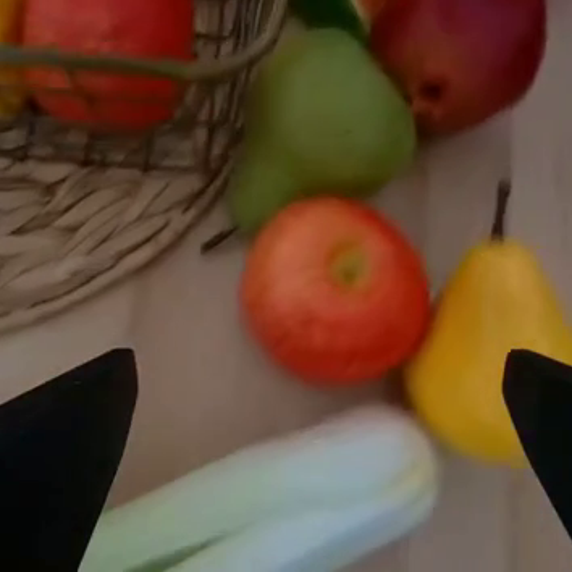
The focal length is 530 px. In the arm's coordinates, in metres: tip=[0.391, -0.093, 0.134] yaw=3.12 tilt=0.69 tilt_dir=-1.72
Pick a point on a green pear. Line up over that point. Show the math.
Green pear: pixel (320, 123)
Spot straight below the gripper: (275, 426)
Error right in the picture ≈ 0.013 m
Error up in the picture ≈ 0.110 m
Picture right, in the arm's axes = (cos(yaw), sin(yaw)) = (cos(3.12), sin(3.12)) = (-1.000, 0.022)
Picture up, in the arm's axes = (-sin(yaw), cos(yaw)) = (-0.022, -1.000)
Move = error right × picture right + error up × picture up = 0.013 × (-1.000, 0.022) + 0.110 × (-0.022, -1.000) = (-0.015, -0.110) m
Target = tip + move = (0.391, -0.093) + (-0.015, -0.110) = (0.376, -0.203) m
Length of the move = √((-0.015)² + (-0.110)²) = 0.111 m
Already lined up (within 0.02 m)? 0.111 ≥ 0.02, so no
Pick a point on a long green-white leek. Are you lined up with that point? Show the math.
Long green-white leek: pixel (278, 506)
Spot straight below the gripper: (275, 426)
Error right in the picture ≈ -0.002 m
Error up in the picture ≈ -0.030 m
Picture right, in the arm's axes = (cos(yaw), sin(yaw)) = (cos(3.12), sin(3.12)) = (-1.000, 0.022)
Picture up, in the arm's axes = (-sin(yaw), cos(yaw)) = (-0.022, -1.000)
Move = error right × picture right + error up × picture up = -0.002 × (-1.000, 0.022) + (-0.030) × (-0.022, -1.000) = (0.003, 0.030) m
Target = tip + move = (0.391, -0.093) + (0.003, 0.030) = (0.394, -0.063) m
Length of the move = √(0.003² + 0.030²) = 0.030 m
Lined up (within 0.02 m)? 0.030 ≥ 0.02, so no
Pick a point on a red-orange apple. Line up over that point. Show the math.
Red-orange apple: pixel (336, 288)
Spot straight below the gripper: (275, 426)
Error right in the picture ≈ 0.017 m
Error up in the picture ≈ 0.043 m
Picture right, in the arm's axes = (cos(yaw), sin(yaw)) = (cos(3.12), sin(3.12)) = (-1.000, 0.022)
Picture up, in the arm's axes = (-sin(yaw), cos(yaw)) = (-0.022, -1.000)
Move = error right × picture right + error up × picture up = 0.017 × (-1.000, 0.022) + 0.043 × (-0.022, -1.000) = (-0.018, -0.043) m
Target = tip + move = (0.391, -0.093) + (-0.018, -0.043) = (0.373, -0.136) m
Length of the move = √((-0.018)² + (-0.043)²) = 0.047 m
Already lined up (within 0.02 m)? 0.047 ≥ 0.02, so no
